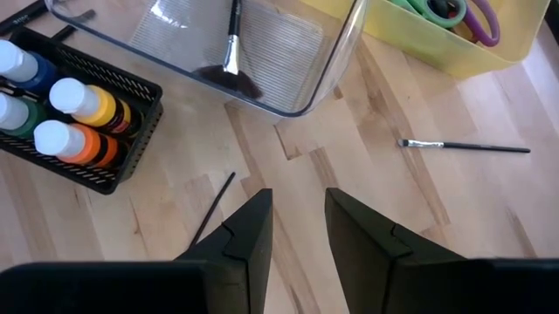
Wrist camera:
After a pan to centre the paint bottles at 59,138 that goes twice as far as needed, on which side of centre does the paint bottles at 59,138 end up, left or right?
right
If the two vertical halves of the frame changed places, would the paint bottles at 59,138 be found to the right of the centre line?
yes
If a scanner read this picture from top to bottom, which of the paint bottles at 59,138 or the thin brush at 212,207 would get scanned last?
the thin brush
